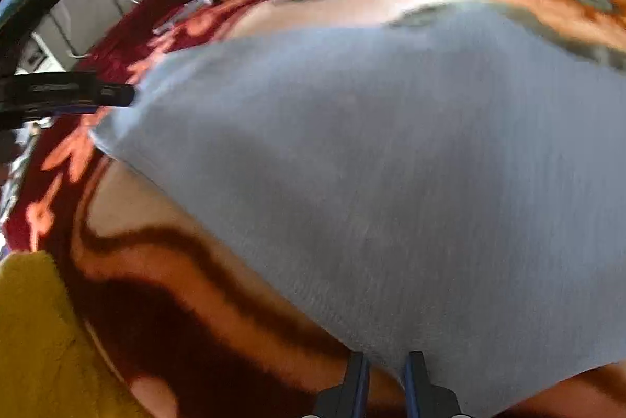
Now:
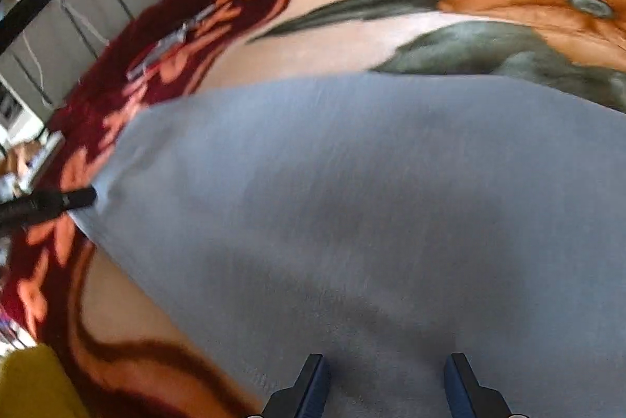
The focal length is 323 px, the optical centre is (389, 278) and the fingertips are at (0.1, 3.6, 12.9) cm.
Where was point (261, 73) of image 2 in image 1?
[283, 29]
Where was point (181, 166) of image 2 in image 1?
[205, 91]
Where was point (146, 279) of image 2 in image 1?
[162, 178]
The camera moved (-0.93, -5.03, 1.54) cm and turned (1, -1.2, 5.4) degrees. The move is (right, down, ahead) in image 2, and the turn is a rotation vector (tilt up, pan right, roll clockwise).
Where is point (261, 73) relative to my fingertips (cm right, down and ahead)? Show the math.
In image 1: (283, 29)
Lens distortion: too large to triangulate
Estimated depth ~ 22.1 cm
Right of the camera ~ -11.0 cm
Down from the camera ~ -17.7 cm
From the fingertips = (right, down, depth) - fingertips = (-11.0, -17.7, 22.1) - (0.1, 3.6, 12.9) = (-11.1, -21.3, 9.2) cm
Between the fingers? no
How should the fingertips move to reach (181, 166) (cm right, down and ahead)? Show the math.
In image 1: (205, 91)
Lens distortion: too large to triangulate
Estimated depth ~ 17.6 cm
Right of the camera ~ -14.1 cm
Down from the camera ~ -7.6 cm
From the fingertips = (right, down, depth) - fingertips = (-14.1, -7.6, 17.6) - (0.1, 3.6, 12.9) = (-14.2, -11.2, 4.7) cm
Between the fingers? no
